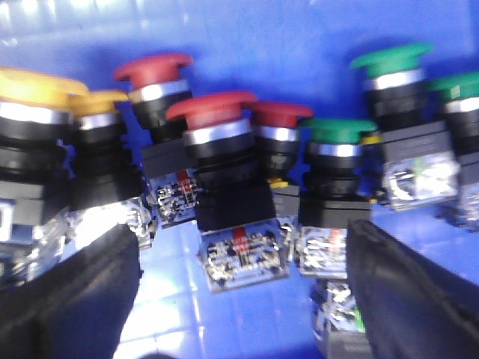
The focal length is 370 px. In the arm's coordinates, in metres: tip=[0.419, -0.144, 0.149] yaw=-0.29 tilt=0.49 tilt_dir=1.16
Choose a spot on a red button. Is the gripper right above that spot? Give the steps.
Red button: at (159, 69)
Spot straight below the gripper: (233, 259)
Offset right in the picture ≈ -0.032 m
Offset up in the picture ≈ 0.074 m
Picture right, in the arm's axes = (cos(yaw), sin(yaw)) = (cos(-0.29), sin(-0.29)) = (0.958, -0.286)
Picture up, in the arm's axes = (-sin(yaw), cos(yaw)) = (0.286, 0.958)
Move = offset right × picture right + offset up × picture up = -0.032 × (0.958, -0.286) + 0.074 × (0.286, 0.958) = (-0.009, 0.080) m
New position = tip + move = (0.419, -0.144) + (-0.009, 0.080) = (0.410, -0.064) m
Distance to move = √((-0.009)² + 0.080²) = 0.081 m
Lined up (within 0.02 m)? 0.081 ≥ 0.02, so no
